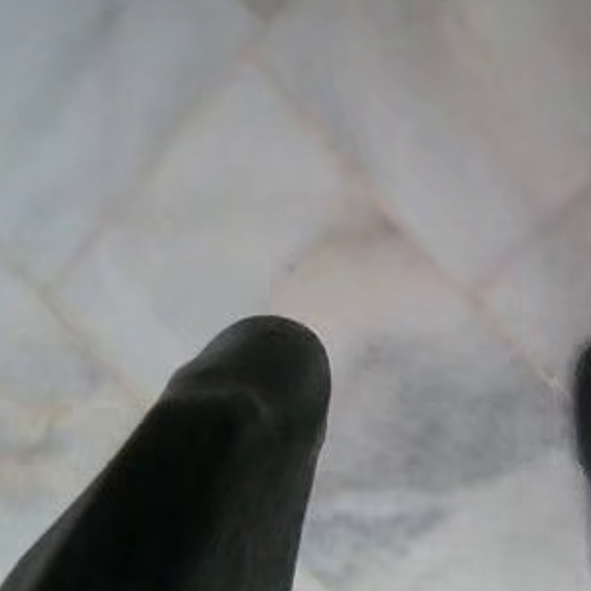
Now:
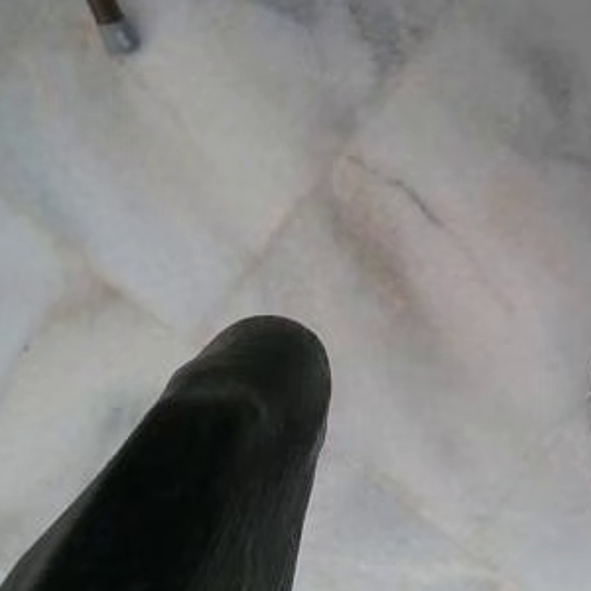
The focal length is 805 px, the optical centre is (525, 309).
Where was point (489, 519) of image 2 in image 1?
out of view
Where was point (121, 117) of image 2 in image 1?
[433, 50]
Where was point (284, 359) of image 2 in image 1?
on the gripper
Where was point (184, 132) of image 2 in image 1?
[496, 78]
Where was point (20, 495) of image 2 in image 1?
hidden
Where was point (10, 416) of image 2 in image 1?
hidden
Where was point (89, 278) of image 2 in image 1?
[371, 210]
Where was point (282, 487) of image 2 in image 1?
on the gripper
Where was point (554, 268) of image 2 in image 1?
out of view
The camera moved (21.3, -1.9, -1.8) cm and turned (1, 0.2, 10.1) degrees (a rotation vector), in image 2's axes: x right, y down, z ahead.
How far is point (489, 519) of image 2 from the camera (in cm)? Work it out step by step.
Same point in image 1: out of view, so can't triangulate
Depth ≈ 61.5 cm
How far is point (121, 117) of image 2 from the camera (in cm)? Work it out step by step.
Same point in image 1: (433, 50)
Lens distortion: small
Corrected for the turn = (433, 50) rotated by (-1, -0.2, -10.1) degrees = (388, 85)
Parallax in x = 388 − 121 = 267 px
Pixels from centre = 388 − 525 = -137 px
Depth = (focal length × move right − pixels from centre × move ahead) ÷ parallax = (805 × 21.3 − (-137) × (-1.8)) ÷ 267 = (17146.5 − 246.6) ÷ 267 = 16899.9 ÷ 267 = 63.3 cm
